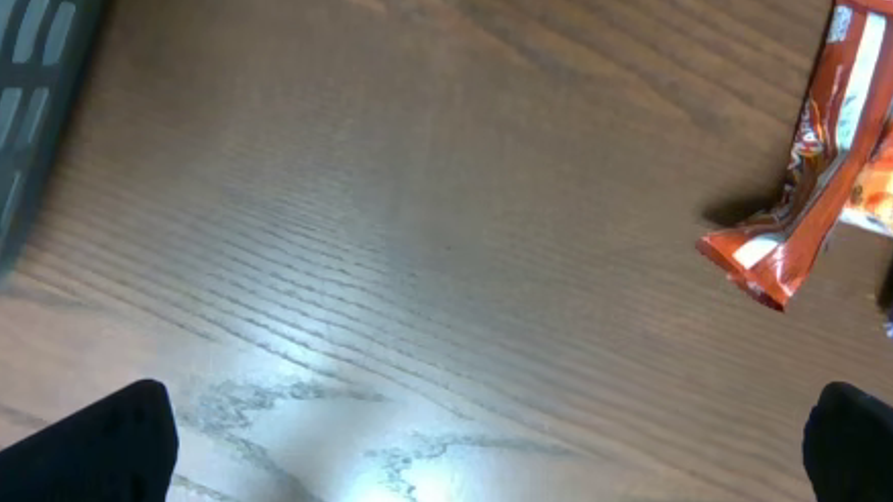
The TCP must translate sideways to align with the packet located at (765, 252), by 13.2 centimeters right.
